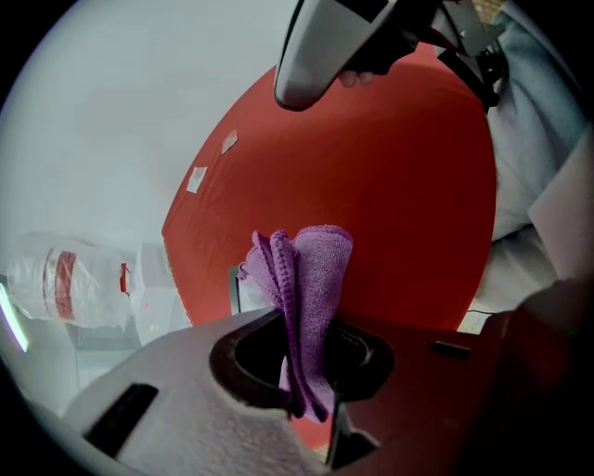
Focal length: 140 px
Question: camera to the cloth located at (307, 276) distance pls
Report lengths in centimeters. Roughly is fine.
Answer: Depth: 8cm.

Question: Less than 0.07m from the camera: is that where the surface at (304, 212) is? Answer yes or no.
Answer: no

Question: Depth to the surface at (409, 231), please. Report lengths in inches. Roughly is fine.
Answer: 4in from the camera.

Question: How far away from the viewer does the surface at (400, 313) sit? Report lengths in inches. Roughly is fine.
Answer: Approximately 4in.

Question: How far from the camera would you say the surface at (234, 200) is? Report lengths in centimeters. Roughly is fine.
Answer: Somewhere near 24cm.

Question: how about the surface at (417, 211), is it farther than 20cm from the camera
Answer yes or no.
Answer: no

